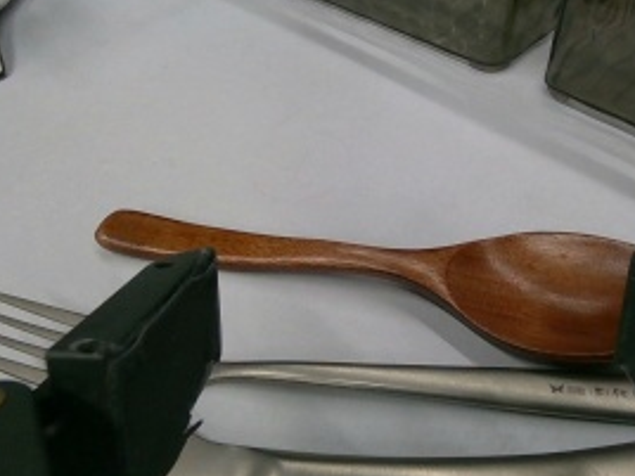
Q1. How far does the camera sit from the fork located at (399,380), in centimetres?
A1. 13.1 centimetres, roughly.

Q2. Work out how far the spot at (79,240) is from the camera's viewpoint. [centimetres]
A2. The spot at (79,240) sits about 19.0 centimetres away.

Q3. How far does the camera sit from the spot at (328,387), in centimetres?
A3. The spot at (328,387) sits about 13.7 centimetres away.

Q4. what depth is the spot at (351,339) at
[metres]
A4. Around 0.145 metres.

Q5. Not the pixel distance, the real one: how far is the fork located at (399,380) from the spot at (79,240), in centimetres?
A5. That's roughly 12.5 centimetres.

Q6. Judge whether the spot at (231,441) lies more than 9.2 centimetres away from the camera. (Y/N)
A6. Y

